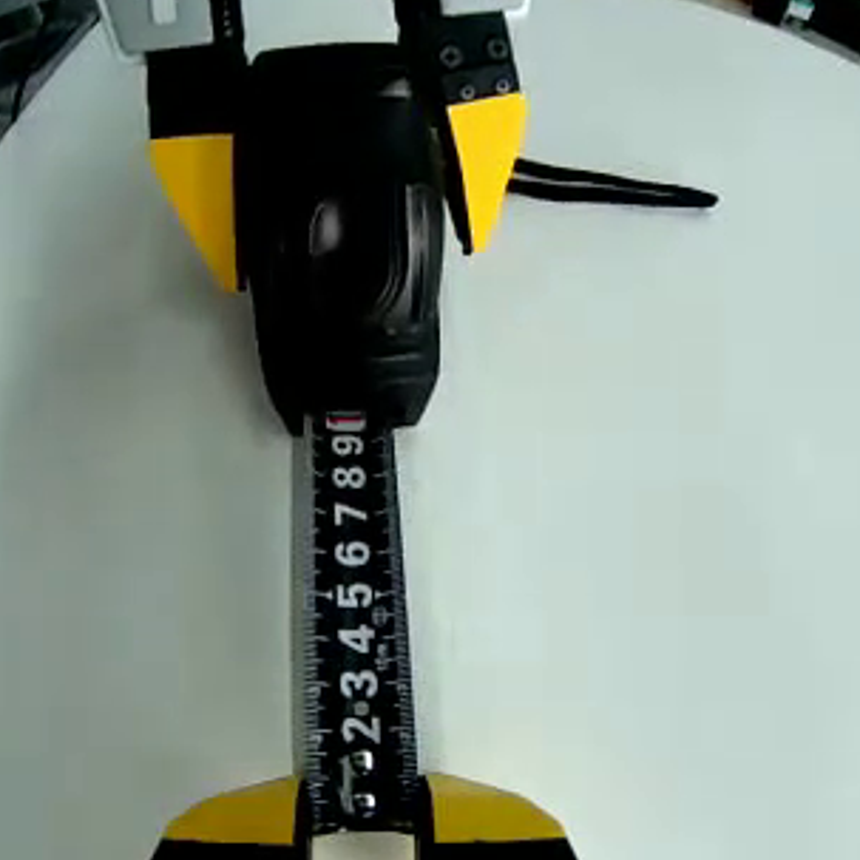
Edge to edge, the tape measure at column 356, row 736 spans 2 cm.
